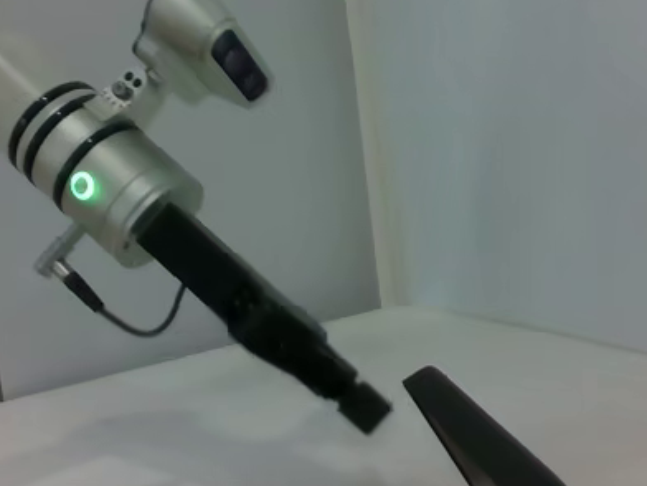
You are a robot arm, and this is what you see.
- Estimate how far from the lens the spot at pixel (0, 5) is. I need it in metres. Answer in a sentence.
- The spot at pixel (0, 5) has a depth from the camera of 0.772 m.
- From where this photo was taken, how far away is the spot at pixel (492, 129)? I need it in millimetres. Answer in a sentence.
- From the viewpoint of this photo, the spot at pixel (492, 129) is 816 mm away.
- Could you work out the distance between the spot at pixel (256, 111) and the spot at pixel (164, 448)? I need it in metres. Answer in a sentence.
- distance from the spot at pixel (256, 111) to the spot at pixel (164, 448) is roughly 0.363 m
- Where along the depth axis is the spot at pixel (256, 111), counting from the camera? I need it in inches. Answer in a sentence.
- Looking through the camera, the spot at pixel (256, 111) is about 35.7 in away.
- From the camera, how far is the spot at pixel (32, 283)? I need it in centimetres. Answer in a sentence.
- The camera sees the spot at pixel (32, 283) at a depth of 81.4 cm.
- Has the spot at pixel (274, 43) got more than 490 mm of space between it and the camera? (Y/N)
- Y
